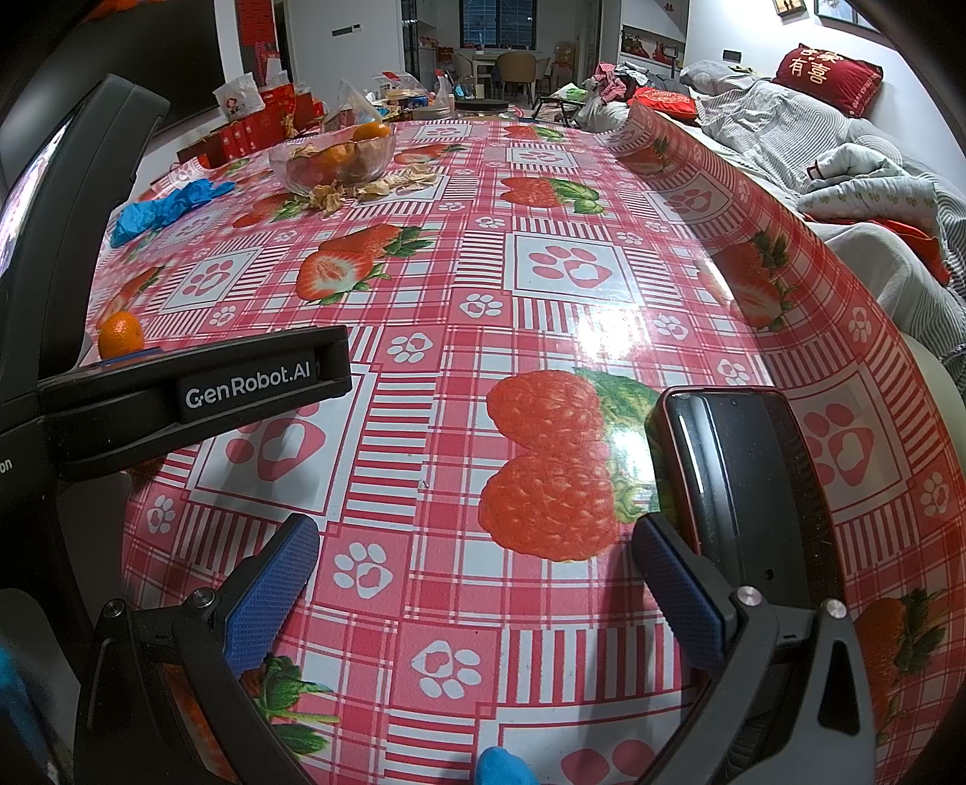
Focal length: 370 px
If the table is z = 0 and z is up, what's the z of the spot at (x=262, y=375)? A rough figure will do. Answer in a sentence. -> Its height is 2 inches.
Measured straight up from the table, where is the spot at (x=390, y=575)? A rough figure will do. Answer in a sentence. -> Its height is 0 inches.
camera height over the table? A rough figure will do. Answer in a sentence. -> The camera is at 4 inches.
